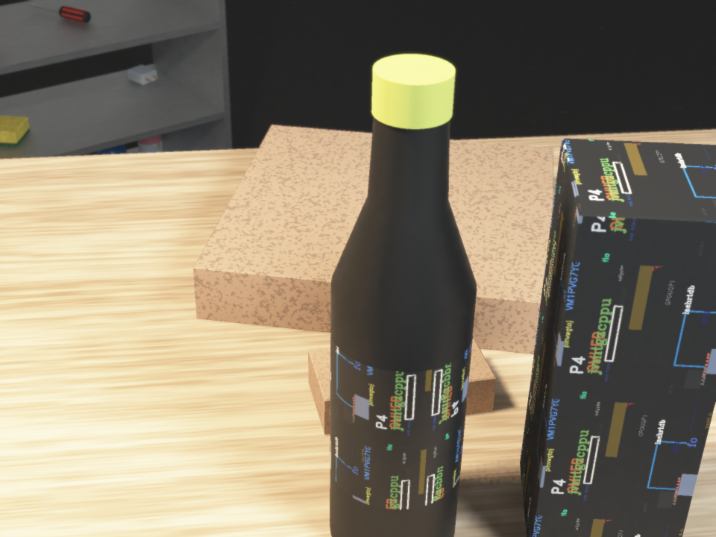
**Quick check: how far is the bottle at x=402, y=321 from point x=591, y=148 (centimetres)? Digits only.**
11.1

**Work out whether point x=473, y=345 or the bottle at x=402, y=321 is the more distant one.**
point x=473, y=345

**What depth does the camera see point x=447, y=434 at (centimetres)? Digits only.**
45.5

